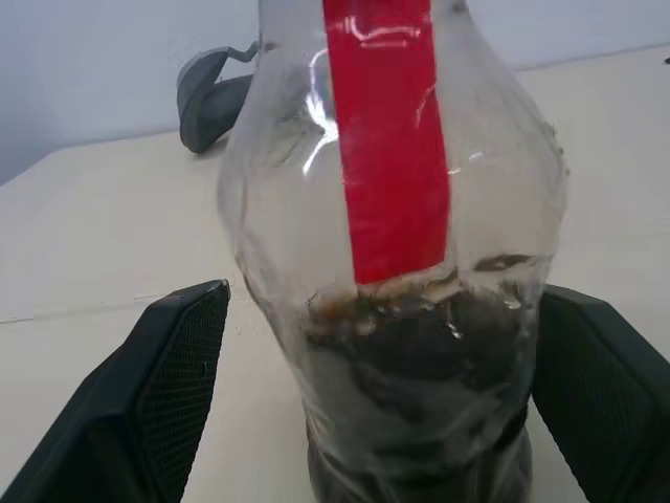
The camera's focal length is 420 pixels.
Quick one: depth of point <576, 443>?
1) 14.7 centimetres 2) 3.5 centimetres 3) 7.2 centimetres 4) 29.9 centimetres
3) 7.2 centimetres

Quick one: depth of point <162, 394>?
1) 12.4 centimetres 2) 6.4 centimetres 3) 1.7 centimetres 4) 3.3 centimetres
2) 6.4 centimetres

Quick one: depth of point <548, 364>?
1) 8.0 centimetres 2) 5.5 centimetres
1) 8.0 centimetres

